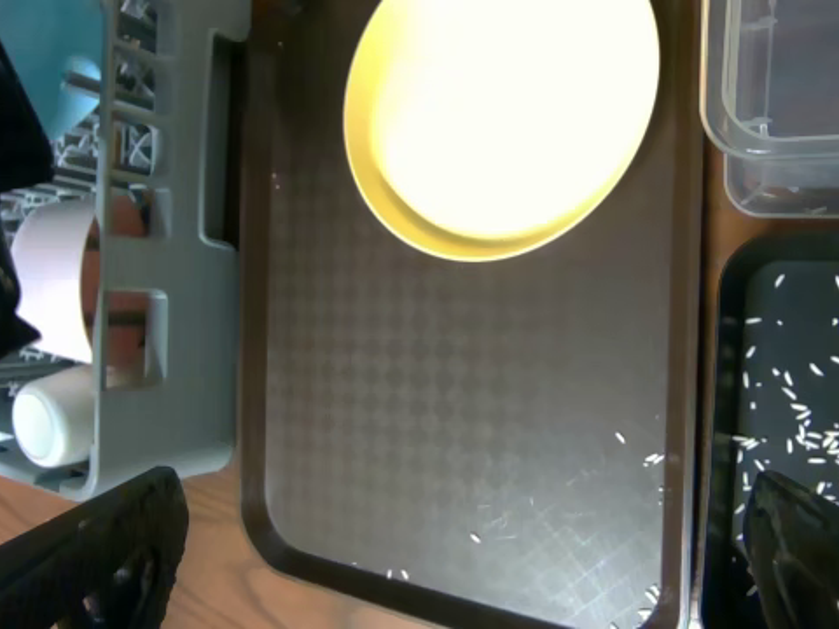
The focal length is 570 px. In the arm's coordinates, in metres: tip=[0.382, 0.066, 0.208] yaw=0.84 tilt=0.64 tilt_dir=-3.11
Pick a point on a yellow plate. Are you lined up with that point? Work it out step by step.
Yellow plate: at (504, 86)
Going straight down, the gripper lands at: (652, 389)
Offset right in the picture ≈ -0.081 m
Offset up in the picture ≈ 0.168 m
Picture right, in the arm's axes = (cos(yaw), sin(yaw)) = (cos(0.84), sin(0.84)) = (0.667, 0.745)
Picture up, in the arm's axes = (-sin(yaw), cos(yaw)) = (-0.745, 0.667)
Move = offset right · picture right + offset up · picture up = -0.081 · (0.667, 0.745) + 0.168 · (-0.745, 0.667) = (-0.179, 0.052) m
New position = tip + move = (0.382, 0.066) + (-0.179, 0.052) = (0.203, 0.118) m
Distance to move = √((-0.179)² + 0.052²) = 0.186 m
Lined up (within 0.02 m)? 0.186 ≥ 0.02, so no
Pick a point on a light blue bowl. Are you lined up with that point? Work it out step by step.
Light blue bowl: at (49, 28)
Going straight down, the gripper lands at: (652, 389)
Offset right in the picture ≈ -0.310 m
Offset up in the picture ≈ 0.198 m
Picture right, in the arm's axes = (cos(yaw), sin(yaw)) = (cos(0.84), sin(0.84)) = (0.667, 0.745)
Picture up, in the arm's axes = (-sin(yaw), cos(yaw)) = (-0.745, 0.667)
Move = offset right · picture right + offset up · picture up = -0.310 · (0.667, 0.745) + 0.198 · (-0.745, 0.667) = (-0.354, -0.099) m
New position = tip + move = (0.382, 0.066) + (-0.354, -0.099) = (0.028, -0.033) m
Distance to move = √((-0.354)² + (-0.099)²) = 0.368 m
Lined up (within 0.02 m)? 0.368 ≥ 0.02, so no
